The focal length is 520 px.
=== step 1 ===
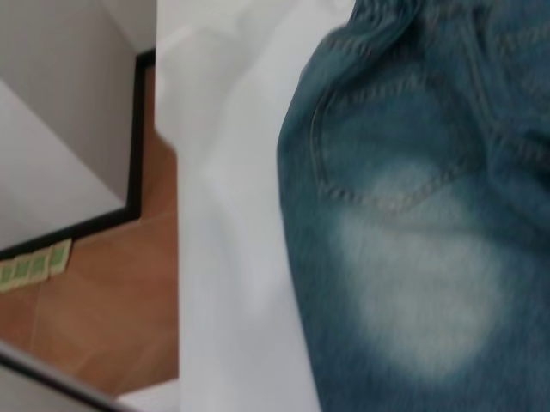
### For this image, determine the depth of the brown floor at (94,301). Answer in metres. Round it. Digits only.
1.4

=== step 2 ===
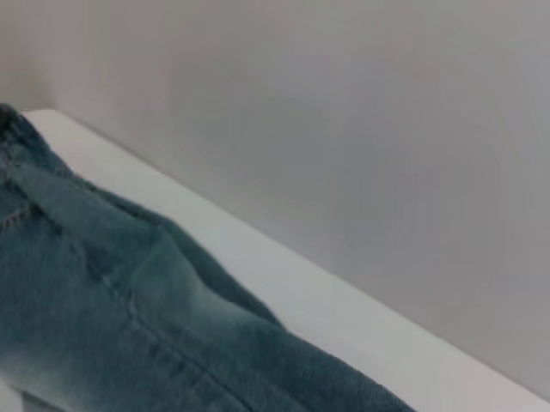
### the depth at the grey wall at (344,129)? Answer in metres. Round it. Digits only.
0.4

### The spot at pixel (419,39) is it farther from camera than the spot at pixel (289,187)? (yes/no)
No

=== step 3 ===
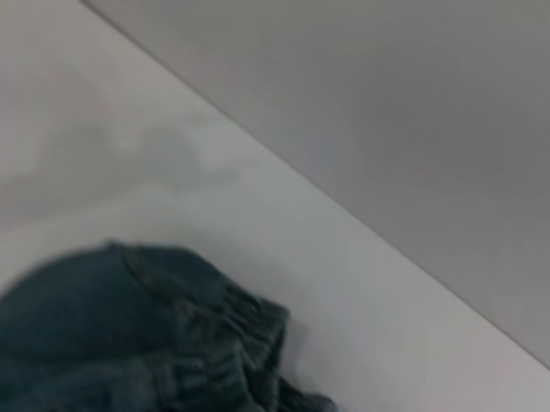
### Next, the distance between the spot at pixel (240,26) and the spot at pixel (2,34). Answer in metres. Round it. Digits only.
0.3

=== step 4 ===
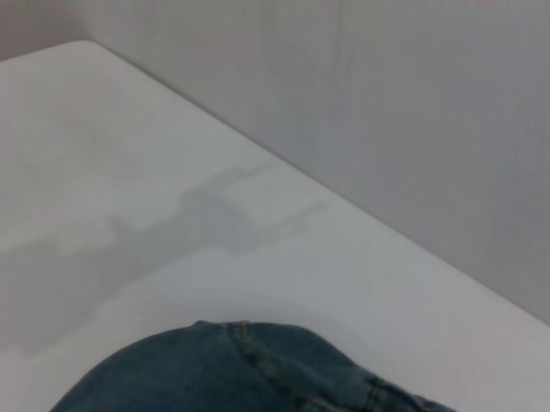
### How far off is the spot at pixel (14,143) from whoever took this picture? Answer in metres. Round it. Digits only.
0.5

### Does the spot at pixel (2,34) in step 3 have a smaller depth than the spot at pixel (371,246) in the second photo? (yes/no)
No

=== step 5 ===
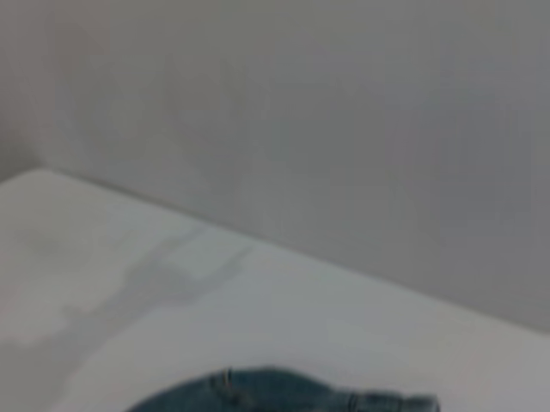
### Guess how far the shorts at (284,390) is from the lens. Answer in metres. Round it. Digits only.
0.3

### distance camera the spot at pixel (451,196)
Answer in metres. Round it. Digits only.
0.3

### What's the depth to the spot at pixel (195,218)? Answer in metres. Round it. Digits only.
0.5

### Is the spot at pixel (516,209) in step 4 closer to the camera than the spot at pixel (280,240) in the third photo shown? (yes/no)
Yes

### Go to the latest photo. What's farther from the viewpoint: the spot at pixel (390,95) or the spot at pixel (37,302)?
spot at pixel (37,302)

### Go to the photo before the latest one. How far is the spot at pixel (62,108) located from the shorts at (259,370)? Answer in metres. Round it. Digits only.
0.4

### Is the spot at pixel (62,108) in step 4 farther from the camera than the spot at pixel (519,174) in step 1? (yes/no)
Yes

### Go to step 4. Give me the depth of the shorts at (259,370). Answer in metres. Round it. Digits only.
0.3

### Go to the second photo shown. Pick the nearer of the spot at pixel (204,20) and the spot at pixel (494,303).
spot at pixel (494,303)

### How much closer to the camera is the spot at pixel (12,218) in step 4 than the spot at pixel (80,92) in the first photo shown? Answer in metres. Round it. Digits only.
1.0

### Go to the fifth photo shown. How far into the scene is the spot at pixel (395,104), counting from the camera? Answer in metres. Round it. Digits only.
0.3

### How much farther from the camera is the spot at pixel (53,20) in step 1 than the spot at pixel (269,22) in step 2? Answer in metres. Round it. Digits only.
0.9

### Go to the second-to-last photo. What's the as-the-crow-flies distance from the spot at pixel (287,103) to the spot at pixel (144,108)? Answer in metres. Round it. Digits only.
0.2

